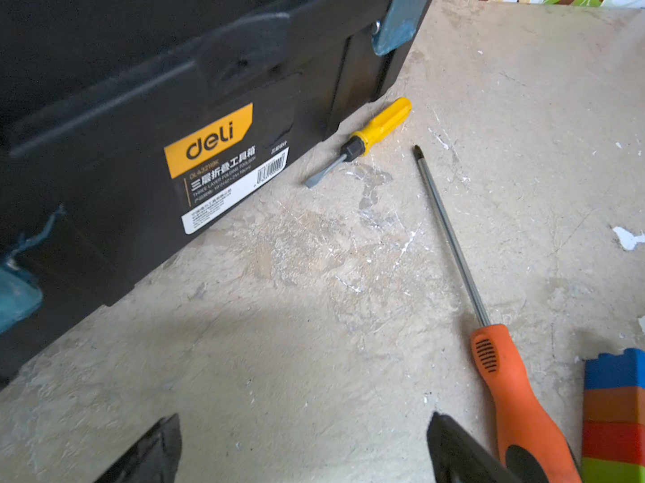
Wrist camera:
Q1. Which side edge, right or left, could the orange-handled screwdriver located at (x=520, y=405) reach with the shorter sideways trip?
A1. right

Q2. If this photo were rotated a quarter turn clockwise, would the orange-handled screwdriver located at (x=520, y=405) end up above or below the small yellow screwdriver located at (x=374, y=130)?
A2. below

Q3. After rotating the image 180 degrees, would the orange-handled screwdriver located at (x=520, y=405) be shown lower than the small yellow screwdriver located at (x=374, y=130)?
A3. no

Q4. Would the orange-handled screwdriver located at (x=520, y=405) have a bigger row number than the small yellow screwdriver located at (x=374, y=130) in an image array where row 0 is the top?
A4. yes

Q5. Does the small yellow screwdriver located at (x=374, y=130) fall short of being as far from the camera as the orange-handled screwdriver located at (x=520, y=405)?
A5. no

Q6. If you stood in front of the camera looking at it, would the black toolbox located at (x=114, y=139) be on your right?
A6. yes

